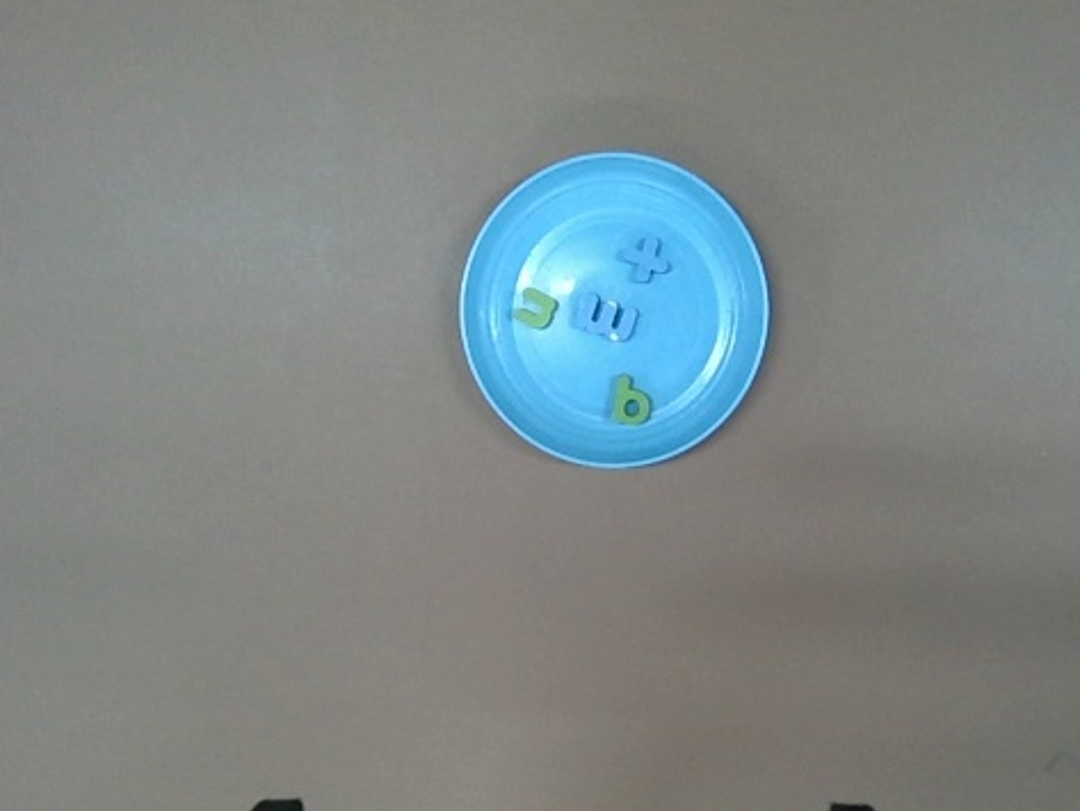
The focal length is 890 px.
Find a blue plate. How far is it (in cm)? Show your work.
Pixel: (617, 309)
Opposite edges: (615, 154), (615, 467)
Span in pixels = 467 - 154 = 313 px
Physical span ≈ 20.0 cm
Depth = focal length * physical span / span in pixels = 890 * 20.0 / 313 = 56.9 cm
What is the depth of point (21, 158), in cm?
58.1
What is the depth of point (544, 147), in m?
0.576
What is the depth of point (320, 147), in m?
0.578
